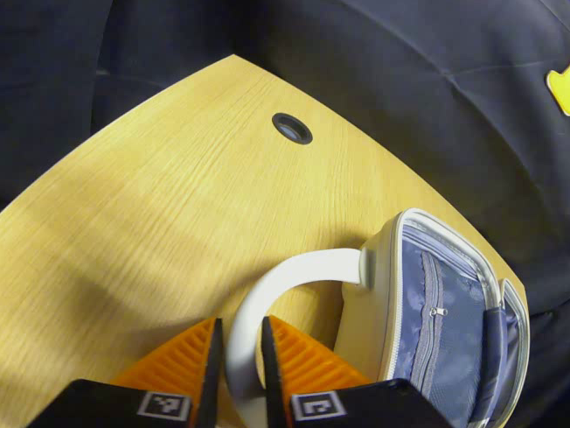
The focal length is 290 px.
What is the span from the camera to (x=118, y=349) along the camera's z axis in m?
0.097

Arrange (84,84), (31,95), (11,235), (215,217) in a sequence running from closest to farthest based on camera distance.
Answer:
(11,235)
(215,217)
(31,95)
(84,84)

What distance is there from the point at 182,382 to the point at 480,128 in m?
0.523

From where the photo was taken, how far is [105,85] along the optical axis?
0.368m

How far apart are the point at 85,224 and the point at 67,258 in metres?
0.024

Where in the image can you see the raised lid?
(447, 313)

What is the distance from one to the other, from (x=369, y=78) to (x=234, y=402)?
439 millimetres

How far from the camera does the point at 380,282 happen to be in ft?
0.486

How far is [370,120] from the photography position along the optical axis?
1.337ft

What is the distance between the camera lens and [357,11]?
277 millimetres

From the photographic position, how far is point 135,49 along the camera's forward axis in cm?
32.6

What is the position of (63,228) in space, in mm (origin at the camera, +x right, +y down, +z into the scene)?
(-113, 10, 109)

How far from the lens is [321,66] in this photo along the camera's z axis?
35.5cm

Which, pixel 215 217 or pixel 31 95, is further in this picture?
pixel 31 95

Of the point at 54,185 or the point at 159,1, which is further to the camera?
the point at 159,1

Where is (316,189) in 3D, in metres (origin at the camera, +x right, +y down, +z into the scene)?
(0.029, -0.026, 0.256)

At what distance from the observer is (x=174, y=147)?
183 mm
